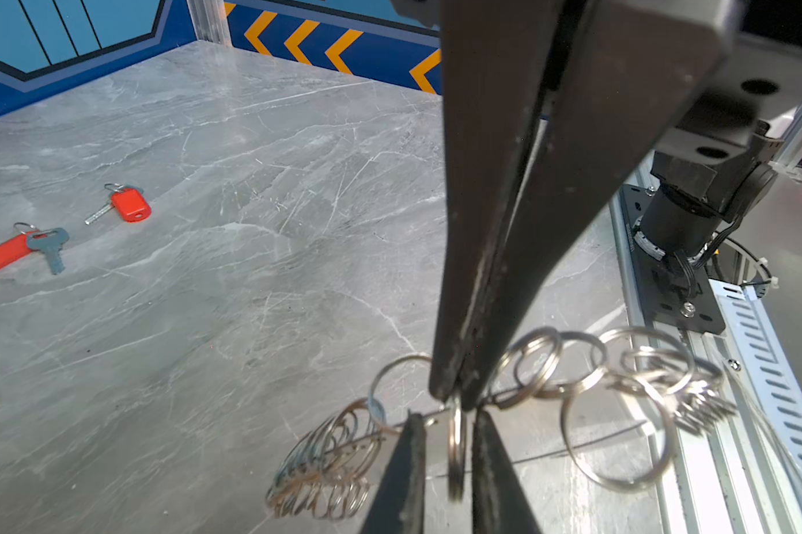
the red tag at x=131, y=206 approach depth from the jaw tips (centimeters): 26.7
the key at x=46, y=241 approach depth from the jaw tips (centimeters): 21.7
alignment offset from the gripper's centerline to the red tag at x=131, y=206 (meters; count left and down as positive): 0.291, 0.069
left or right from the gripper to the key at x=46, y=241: left
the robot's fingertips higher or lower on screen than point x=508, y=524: higher
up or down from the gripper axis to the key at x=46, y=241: down
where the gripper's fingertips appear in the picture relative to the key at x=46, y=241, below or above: below
